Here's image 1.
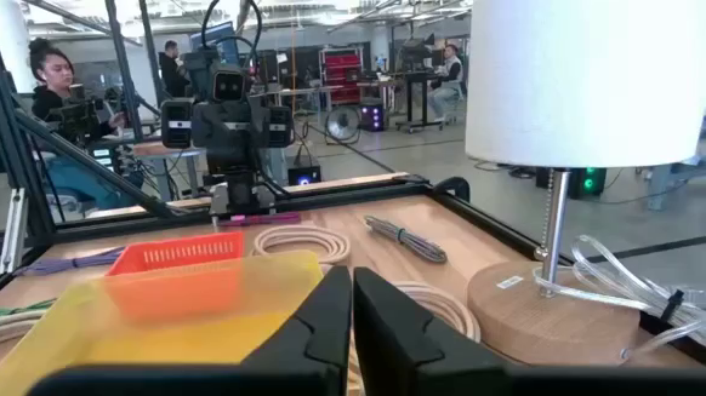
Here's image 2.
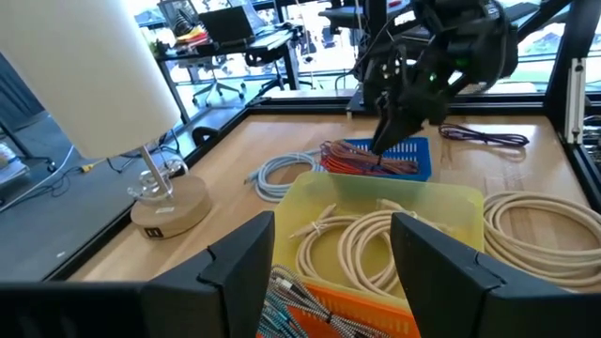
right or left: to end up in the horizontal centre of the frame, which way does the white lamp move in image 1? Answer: left
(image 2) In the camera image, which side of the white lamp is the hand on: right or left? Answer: right
